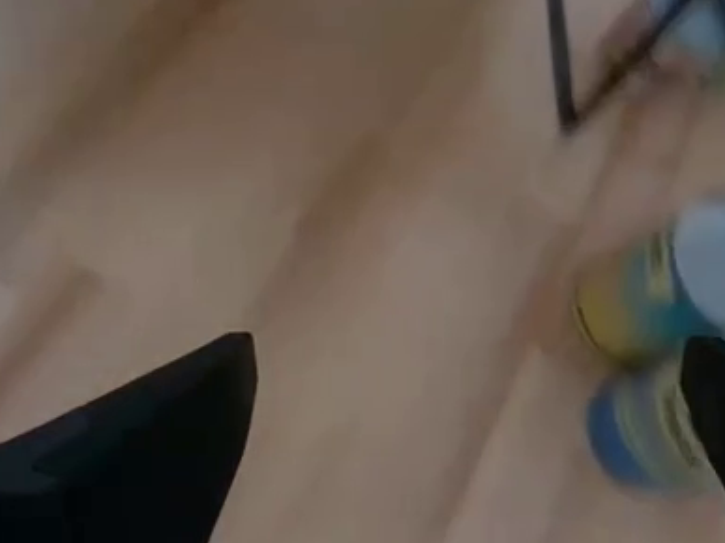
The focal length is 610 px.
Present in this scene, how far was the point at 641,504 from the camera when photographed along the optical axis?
31.1 cm

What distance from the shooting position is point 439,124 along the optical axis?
0.36 metres

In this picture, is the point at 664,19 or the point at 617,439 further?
the point at 617,439

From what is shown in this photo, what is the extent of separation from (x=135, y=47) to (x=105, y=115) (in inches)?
1.77

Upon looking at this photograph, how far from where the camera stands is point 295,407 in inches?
11.91

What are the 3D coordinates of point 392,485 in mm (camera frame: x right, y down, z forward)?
(15, 105, 298)

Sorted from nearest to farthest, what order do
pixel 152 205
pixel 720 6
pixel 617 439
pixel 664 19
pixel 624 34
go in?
pixel 664 19, pixel 617 439, pixel 152 205, pixel 720 6, pixel 624 34

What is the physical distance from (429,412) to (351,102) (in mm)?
183

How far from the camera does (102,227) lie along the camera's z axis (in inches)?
12.42

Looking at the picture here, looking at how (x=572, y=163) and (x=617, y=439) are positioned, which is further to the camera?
(x=572, y=163)

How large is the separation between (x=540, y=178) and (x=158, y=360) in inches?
9.27

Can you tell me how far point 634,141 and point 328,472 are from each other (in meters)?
0.28

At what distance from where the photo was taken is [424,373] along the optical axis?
0.32m

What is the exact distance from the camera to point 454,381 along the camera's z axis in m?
0.32

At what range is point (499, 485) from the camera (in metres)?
0.30

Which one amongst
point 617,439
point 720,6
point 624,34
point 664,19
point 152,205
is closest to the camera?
point 664,19

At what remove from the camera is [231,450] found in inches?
3.85

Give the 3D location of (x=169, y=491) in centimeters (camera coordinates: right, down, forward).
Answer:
(-2.4, 2.8, 8.0)

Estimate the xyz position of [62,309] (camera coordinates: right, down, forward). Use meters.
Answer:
(-0.140, 0.018, 0.302)

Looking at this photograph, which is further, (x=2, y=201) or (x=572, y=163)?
(x=572, y=163)

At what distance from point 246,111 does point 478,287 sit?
0.16 m

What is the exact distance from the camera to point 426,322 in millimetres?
324

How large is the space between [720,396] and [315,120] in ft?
0.96
